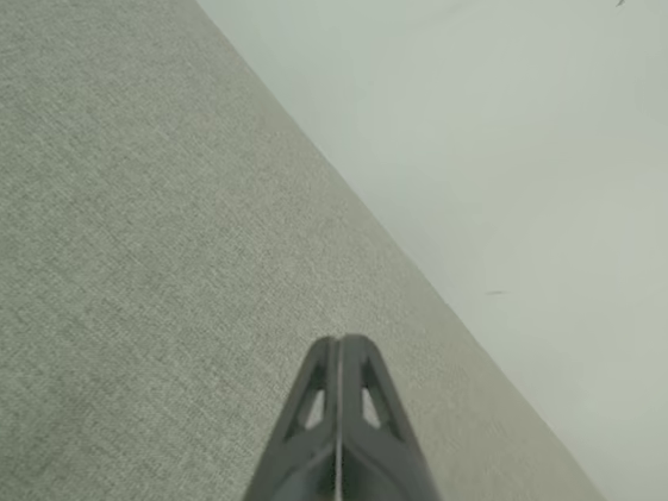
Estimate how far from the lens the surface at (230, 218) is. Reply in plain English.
Relative to the camera, the surface at (230, 218) sits at a depth of 31.4 cm.

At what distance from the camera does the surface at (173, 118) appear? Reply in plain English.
In this image, the depth of the surface at (173, 118) is roughly 33.4 cm.

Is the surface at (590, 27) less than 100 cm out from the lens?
yes

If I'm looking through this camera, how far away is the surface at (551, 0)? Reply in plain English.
The image puts the surface at (551, 0) at a depth of 54.3 cm.

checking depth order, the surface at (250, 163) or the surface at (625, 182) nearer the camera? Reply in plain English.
Between the surface at (250, 163) and the surface at (625, 182), the one that comes first in depth is the surface at (250, 163).

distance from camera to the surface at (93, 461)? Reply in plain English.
The image puts the surface at (93, 461) at a depth of 17.2 cm.

